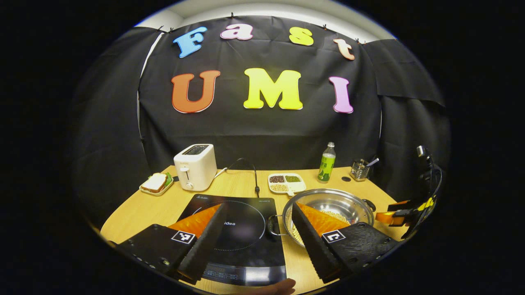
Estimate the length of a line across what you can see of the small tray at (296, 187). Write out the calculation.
Actual size: about 15.2 cm
Edges: (268, 184), (305, 184)
Size in pixels = 305 - 268 = 37 px
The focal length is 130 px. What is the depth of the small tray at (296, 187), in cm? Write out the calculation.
Distance from the camera = focal length * actual size / size in pixels = 130 * 15.2 / 37 = 53.4 cm
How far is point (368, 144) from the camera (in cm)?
75.4
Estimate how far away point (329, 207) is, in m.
0.336
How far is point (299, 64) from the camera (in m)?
0.629
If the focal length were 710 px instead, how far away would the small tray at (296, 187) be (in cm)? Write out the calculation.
Distance from the camera = focal length * actual size / size in pixels = 710 * 15.2 / 37 = 291.7 cm
